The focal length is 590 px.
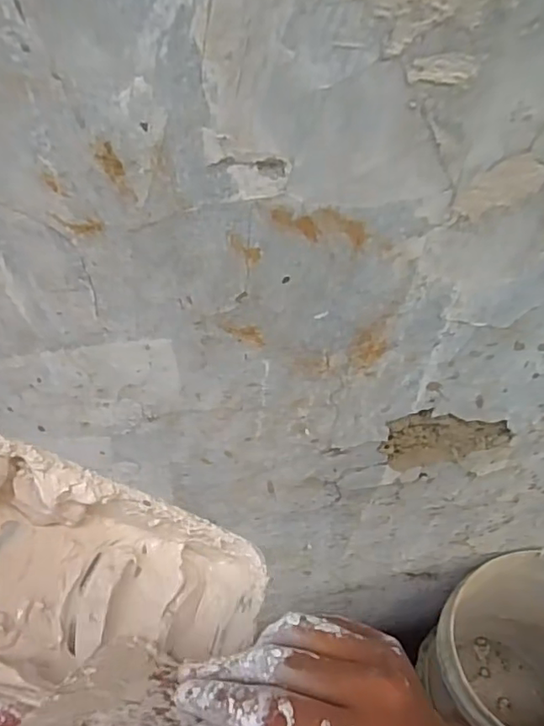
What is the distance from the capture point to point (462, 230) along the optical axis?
15.83 inches

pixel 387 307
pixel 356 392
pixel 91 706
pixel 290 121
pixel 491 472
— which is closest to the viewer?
pixel 91 706

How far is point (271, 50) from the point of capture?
310 millimetres

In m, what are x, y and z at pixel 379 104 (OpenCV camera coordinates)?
(0.053, -0.120, 0.334)

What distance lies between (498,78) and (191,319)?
8.54 inches

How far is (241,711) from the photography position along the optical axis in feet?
0.68

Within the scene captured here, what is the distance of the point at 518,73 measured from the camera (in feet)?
1.11

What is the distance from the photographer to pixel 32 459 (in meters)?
0.27

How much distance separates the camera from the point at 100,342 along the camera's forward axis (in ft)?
1.41

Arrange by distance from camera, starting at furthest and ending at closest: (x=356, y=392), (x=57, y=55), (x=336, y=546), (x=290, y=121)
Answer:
(x=336, y=546) → (x=356, y=392) → (x=290, y=121) → (x=57, y=55)

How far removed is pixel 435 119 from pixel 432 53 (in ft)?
0.11

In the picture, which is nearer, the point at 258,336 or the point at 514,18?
the point at 514,18

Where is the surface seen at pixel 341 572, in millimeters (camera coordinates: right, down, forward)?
(111, 334, 886)

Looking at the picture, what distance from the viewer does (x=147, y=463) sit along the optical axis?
22.03 inches

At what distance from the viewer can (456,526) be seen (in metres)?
0.81

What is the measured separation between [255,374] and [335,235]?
0.446 feet

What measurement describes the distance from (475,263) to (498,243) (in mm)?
18

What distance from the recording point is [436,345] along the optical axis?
1.586 feet

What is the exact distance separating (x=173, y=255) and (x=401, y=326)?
0.18 metres

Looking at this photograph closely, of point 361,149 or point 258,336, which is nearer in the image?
point 361,149

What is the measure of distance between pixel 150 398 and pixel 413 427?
26.2 centimetres

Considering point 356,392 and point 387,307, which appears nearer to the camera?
point 387,307

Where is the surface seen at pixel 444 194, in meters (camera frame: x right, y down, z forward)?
(0.101, -0.091, 0.381)
